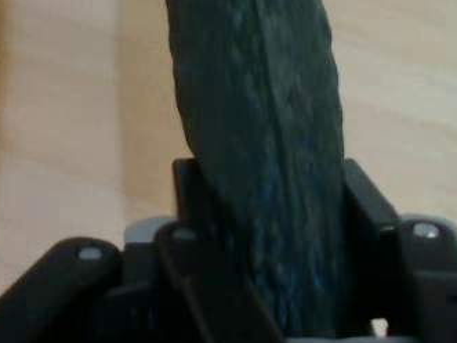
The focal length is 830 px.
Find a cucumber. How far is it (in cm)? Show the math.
Position in the image: (250, 36)
Edges: (170, 44), (327, 24)
Size in the image = √((327 - 170)² + (44 - 24)²) = 158 px
Real size ≈ 3.1 cm
Distance = focal length × real size / size in the image = 830 × 3.1 / 158 = 16.3 cm
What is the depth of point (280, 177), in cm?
14.8
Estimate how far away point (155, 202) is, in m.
0.360
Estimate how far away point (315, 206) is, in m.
0.149
